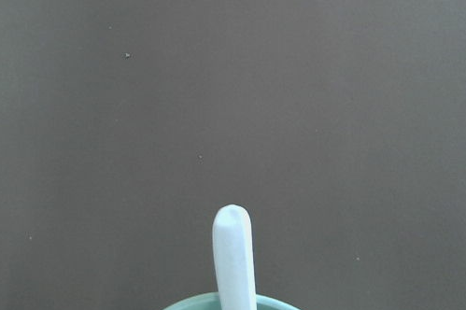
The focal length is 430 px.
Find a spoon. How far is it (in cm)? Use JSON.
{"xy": [232, 230], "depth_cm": 22.6}
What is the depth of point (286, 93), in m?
0.271
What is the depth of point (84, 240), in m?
0.282
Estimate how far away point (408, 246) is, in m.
0.229
